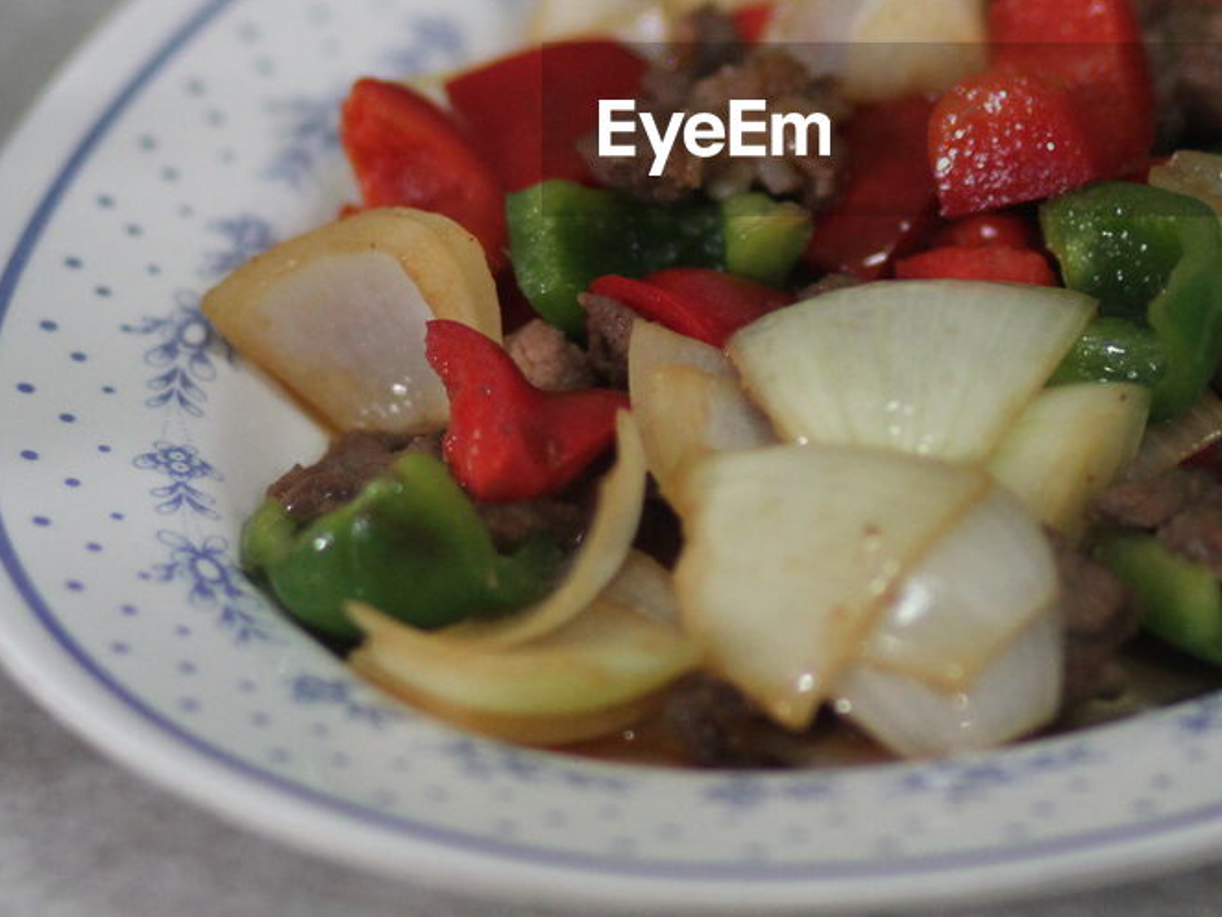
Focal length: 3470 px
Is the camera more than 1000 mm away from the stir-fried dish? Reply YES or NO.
NO
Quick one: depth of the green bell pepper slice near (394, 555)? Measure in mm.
393
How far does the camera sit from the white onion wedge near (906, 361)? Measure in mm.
403
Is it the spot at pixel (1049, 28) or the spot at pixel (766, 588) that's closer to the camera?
spot at pixel (766, 588)
